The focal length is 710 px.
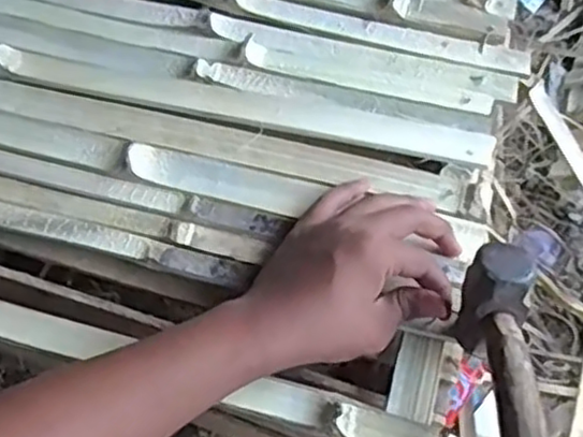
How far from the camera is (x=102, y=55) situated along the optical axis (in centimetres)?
59.1

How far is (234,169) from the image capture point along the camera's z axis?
1.783ft

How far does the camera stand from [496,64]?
0.612m

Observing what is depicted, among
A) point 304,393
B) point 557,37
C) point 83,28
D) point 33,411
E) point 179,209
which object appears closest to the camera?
point 33,411

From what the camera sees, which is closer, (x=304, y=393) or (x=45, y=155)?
(x=304, y=393)

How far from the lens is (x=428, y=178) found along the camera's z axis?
1.803 ft

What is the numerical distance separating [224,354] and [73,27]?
338 millimetres

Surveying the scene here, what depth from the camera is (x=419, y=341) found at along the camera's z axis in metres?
0.503

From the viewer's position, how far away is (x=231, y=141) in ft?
1.821

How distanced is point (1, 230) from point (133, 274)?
0.106 m

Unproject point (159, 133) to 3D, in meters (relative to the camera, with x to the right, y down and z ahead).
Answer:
(-0.105, -0.068, 0.556)

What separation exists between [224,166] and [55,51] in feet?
0.621

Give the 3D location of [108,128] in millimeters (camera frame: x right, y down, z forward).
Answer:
(-148, -73, 559)

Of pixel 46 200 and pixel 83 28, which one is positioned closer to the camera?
pixel 46 200

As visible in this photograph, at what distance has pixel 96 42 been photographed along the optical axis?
23.52 inches

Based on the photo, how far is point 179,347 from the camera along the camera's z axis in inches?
16.67

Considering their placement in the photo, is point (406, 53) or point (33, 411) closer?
point (33, 411)

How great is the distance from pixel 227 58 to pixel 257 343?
0.265 metres

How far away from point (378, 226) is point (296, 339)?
3.80 inches

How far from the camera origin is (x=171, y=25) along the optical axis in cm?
60.9

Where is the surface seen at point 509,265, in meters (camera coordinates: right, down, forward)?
(0.125, 0.027, 0.432)

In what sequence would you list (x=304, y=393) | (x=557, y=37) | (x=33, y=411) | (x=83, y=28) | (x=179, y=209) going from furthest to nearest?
(x=557, y=37) > (x=83, y=28) > (x=179, y=209) > (x=304, y=393) > (x=33, y=411)

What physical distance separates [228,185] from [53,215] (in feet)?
0.438
